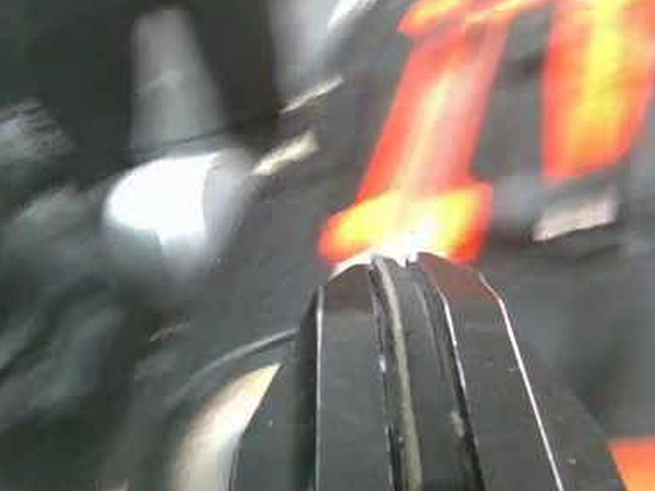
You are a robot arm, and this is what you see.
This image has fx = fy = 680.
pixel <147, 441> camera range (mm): 129
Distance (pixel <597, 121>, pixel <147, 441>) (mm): 127
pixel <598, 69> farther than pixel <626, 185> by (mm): 28
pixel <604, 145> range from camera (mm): 161
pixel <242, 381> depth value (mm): 132
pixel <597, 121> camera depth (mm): 166
